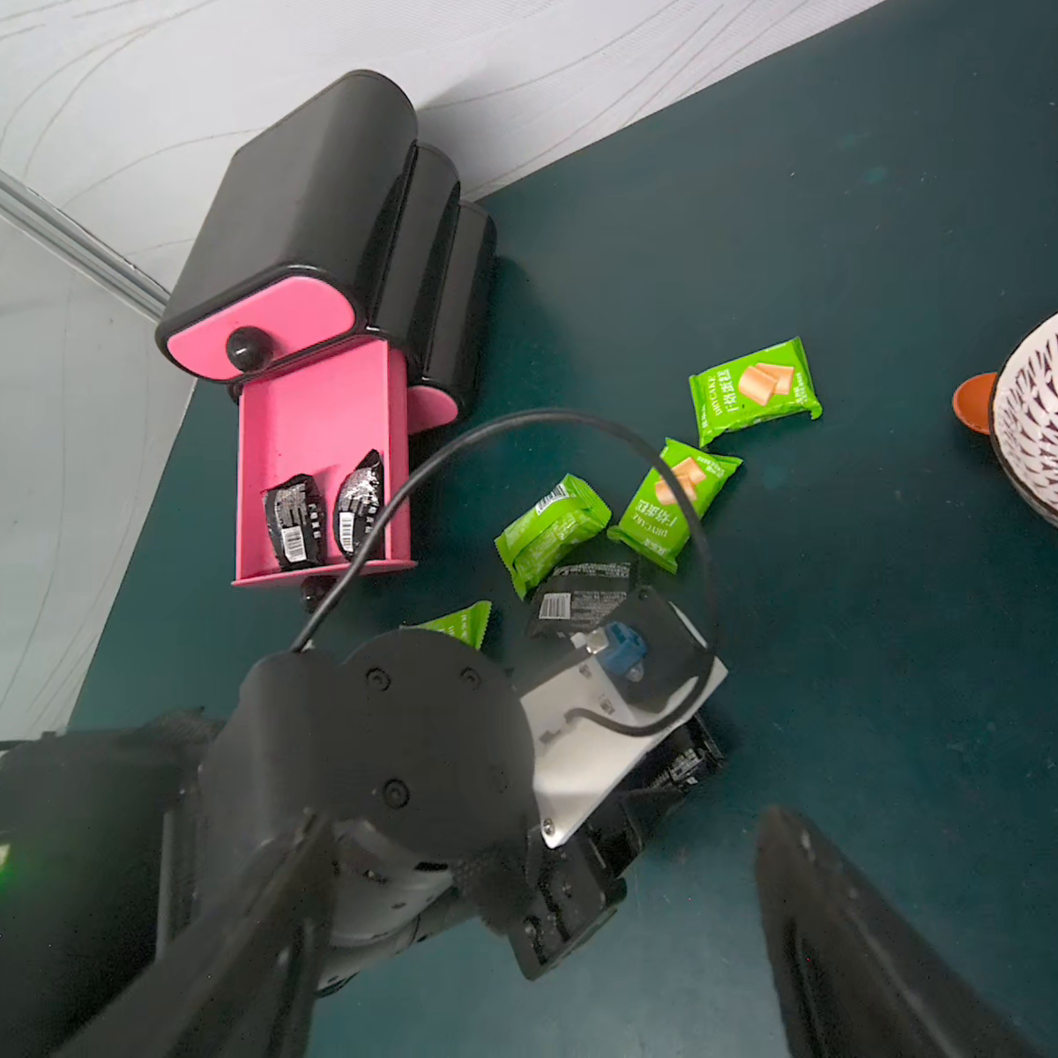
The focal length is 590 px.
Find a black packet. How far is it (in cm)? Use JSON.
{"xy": [294, 504], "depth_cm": 47.0}
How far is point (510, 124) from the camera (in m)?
0.618
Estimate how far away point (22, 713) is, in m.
0.708
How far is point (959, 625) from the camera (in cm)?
28.7
